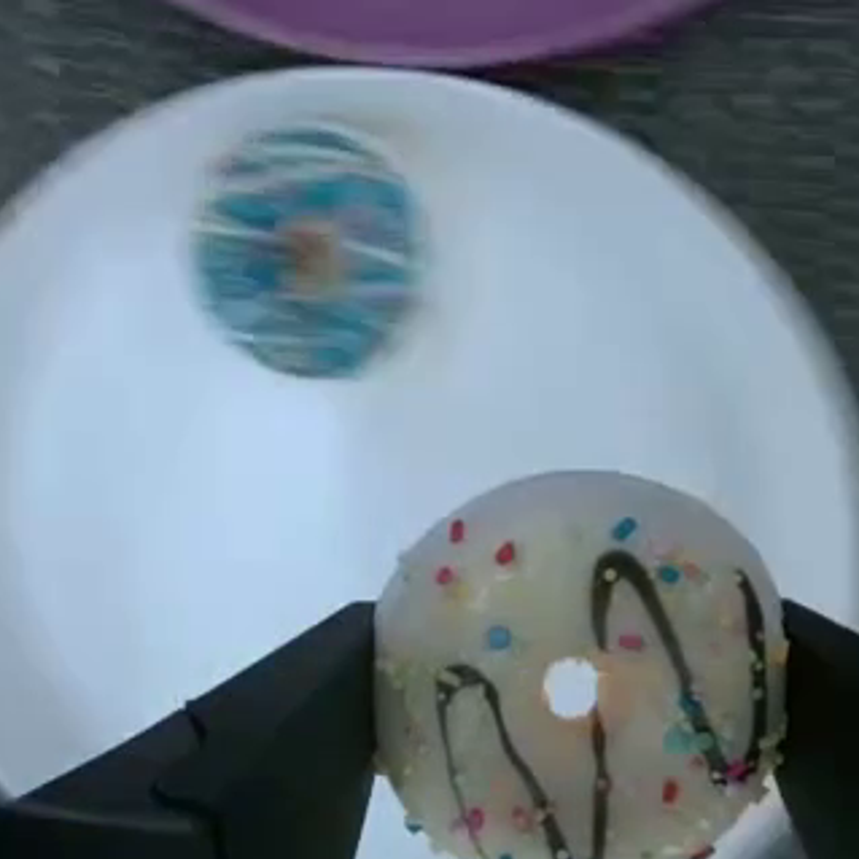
Moving at the same steady speed straight from the camera, which could the gripper reach first, the small teal donut at column 308, row 224 or the white-iced donut at column 582, row 566? the white-iced donut
After exchanging the positions of the white-iced donut at column 582, row 566 and the small teal donut at column 308, row 224, would the camera see the small teal donut at column 308, row 224 as the more distant of the two? no
